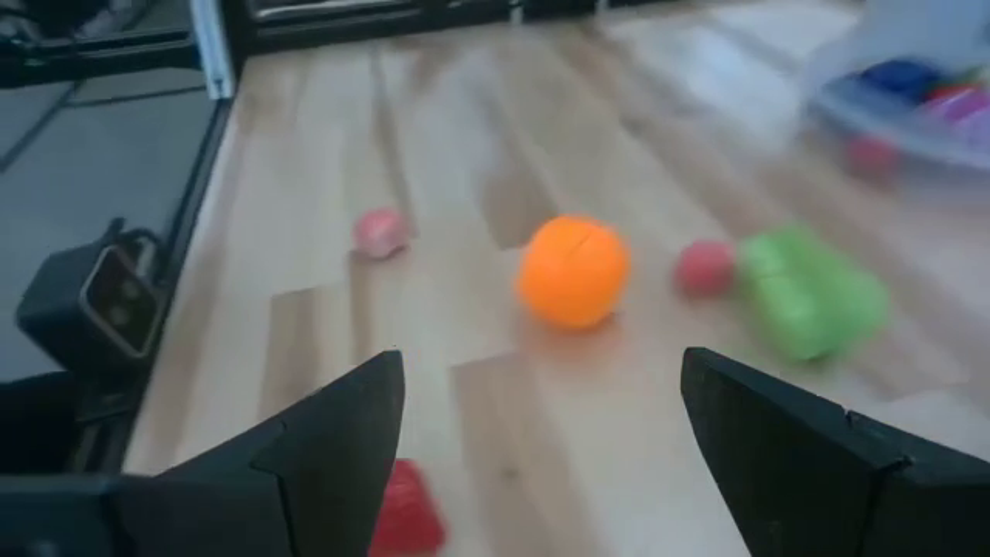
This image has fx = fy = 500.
> Based on the wrist camera, what up or down move of the end effector aligns it with the strawberry at <406, 511> in mm? A rough figure will do. Just the number. Use signs: + is down.
76
> From the wrist camera view, is the strawberry at <406, 511> on the gripper's left side? (Y/N)
Y.
> What forward advance puts the fingertips level with the strawberry at <406, 511> in mm? A rough figure will do. Just the number.
35
